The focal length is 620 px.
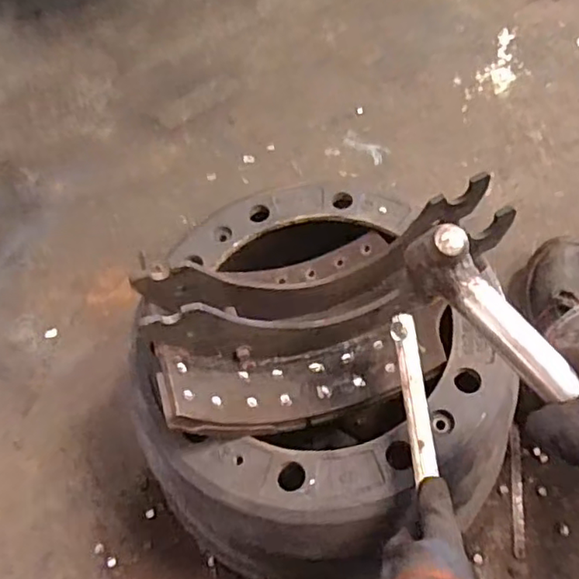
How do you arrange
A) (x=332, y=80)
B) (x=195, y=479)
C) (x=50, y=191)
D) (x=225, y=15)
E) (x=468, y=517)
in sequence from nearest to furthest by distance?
(x=195, y=479)
(x=468, y=517)
(x=50, y=191)
(x=332, y=80)
(x=225, y=15)

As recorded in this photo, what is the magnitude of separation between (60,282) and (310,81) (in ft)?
2.08

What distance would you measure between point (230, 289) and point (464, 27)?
3.374 ft

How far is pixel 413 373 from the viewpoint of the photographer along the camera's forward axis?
57.5cm

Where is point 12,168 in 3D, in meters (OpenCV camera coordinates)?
(-0.519, -0.229, 1.204)

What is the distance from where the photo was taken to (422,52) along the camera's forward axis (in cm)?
129.3

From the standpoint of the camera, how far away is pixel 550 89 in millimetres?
1200

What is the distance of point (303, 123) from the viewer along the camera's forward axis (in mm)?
1214

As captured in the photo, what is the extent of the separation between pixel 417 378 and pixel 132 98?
98.2 cm

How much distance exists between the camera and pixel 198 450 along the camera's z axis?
0.61 metres

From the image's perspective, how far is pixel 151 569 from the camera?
811mm

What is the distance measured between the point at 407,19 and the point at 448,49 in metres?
0.14

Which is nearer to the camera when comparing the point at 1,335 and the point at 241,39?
the point at 1,335

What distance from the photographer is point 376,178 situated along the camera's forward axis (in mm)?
1108

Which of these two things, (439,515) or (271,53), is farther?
(271,53)

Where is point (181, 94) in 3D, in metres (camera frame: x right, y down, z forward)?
(-0.226, -0.411, 1.302)

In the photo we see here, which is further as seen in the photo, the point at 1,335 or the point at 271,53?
the point at 271,53

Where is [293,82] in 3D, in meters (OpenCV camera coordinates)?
(0.010, -0.436, 1.281)

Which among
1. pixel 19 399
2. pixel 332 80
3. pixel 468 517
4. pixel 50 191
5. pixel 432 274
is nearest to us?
pixel 432 274

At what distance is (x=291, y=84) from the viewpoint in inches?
50.34

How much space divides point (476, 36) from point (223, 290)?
1016mm

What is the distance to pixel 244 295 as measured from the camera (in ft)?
2.09

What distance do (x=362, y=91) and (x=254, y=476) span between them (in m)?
0.89
